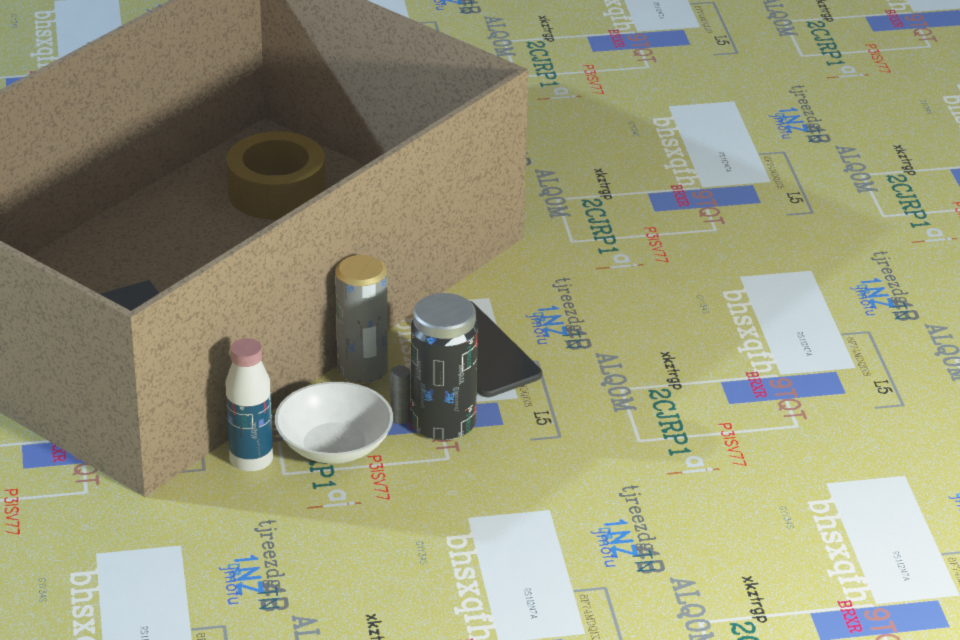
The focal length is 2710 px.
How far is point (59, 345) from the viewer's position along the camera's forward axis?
266.0 cm

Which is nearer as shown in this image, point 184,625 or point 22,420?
point 184,625

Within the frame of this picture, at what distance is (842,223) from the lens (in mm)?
3095

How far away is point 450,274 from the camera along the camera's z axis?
9.748 ft

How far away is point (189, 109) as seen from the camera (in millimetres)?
3138

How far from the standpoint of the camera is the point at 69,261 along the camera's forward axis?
9.868ft

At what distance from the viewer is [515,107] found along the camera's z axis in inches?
115.87

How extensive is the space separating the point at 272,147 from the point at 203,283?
535 mm

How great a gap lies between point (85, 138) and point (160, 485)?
498 millimetres

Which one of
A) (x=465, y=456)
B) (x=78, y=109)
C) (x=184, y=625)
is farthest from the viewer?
(x=78, y=109)

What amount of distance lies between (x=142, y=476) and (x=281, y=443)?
0.159 metres

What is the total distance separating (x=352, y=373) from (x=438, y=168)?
238 mm

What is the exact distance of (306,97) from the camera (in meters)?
3.188

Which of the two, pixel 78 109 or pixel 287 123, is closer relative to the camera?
pixel 78 109

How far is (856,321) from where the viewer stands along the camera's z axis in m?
2.941

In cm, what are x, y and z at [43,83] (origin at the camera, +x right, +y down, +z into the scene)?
(-47.0, -25.5, 292.4)

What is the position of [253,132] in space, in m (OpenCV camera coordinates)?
(-0.270, -0.223, 3.229)
